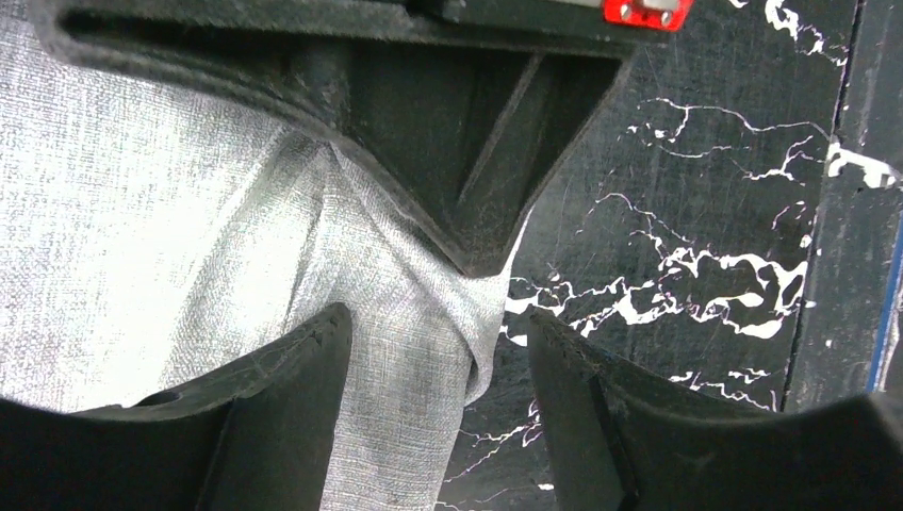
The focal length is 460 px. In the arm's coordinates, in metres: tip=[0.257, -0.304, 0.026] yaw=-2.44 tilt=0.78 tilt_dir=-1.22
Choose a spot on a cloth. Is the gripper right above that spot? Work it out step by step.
Cloth: pixel (196, 224)
Spot straight below the gripper: (435, 313)
Gap right in the picture ~ -0.069 m
Gap up in the picture ~ 0.030 m
Picture right, in the arm's axes = (cos(yaw), sin(yaw)) = (cos(-2.44), sin(-2.44)) = (-0.764, -0.645)
Picture up, in the arm's axes = (-sin(yaw), cos(yaw)) = (0.645, -0.764)
Move = gap right * picture right + gap up * picture up = -0.069 * (-0.764, -0.645) + 0.030 * (0.645, -0.764) = (0.072, 0.022) m
New position = tip + move = (0.257, -0.304) + (0.072, 0.022) = (0.329, -0.282) m
Length of the move = sqrt(0.072**2 + 0.022**2) = 0.075 m
Lined up (within 0.02 m)? 0.075 >= 0.02, so no
